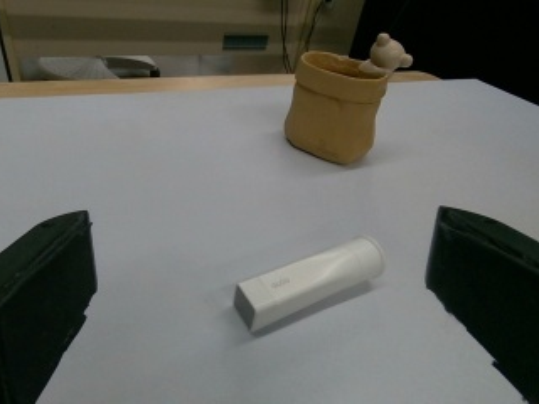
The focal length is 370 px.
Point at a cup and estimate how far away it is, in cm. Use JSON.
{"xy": [336, 105], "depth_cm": 30.2}
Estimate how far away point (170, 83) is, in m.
0.487
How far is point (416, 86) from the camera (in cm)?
55.5
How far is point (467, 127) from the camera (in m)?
0.452
